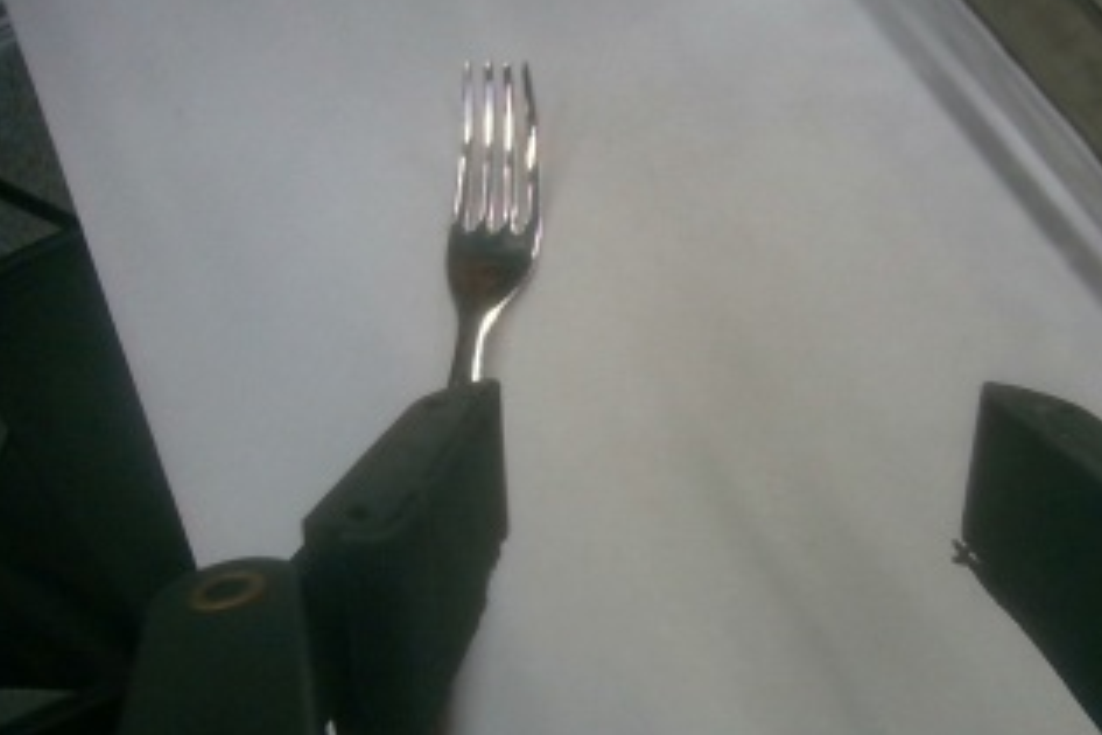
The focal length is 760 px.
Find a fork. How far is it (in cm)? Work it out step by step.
Location: (495, 229)
Opposite edges: (453, 224), (540, 224)
Span in pixels = 540 - 453 = 87 px
Actual span ~ 2.4 cm
Depth = focal length * actual span / span in pixels = 760 * 2.4 / 87 = 21.0 cm
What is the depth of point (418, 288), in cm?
19.8
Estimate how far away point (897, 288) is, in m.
0.192
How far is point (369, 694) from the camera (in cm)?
6.8
